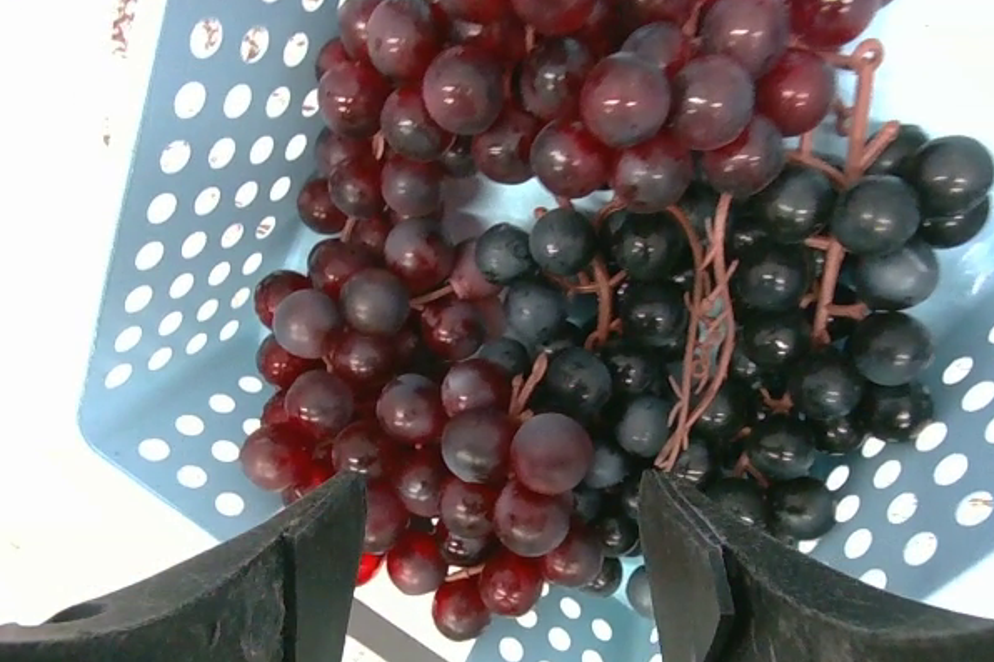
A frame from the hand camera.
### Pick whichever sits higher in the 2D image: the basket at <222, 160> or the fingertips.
the basket at <222, 160>

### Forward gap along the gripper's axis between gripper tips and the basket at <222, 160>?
82 mm

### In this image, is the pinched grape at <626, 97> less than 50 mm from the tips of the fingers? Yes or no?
no

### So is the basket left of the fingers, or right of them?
left

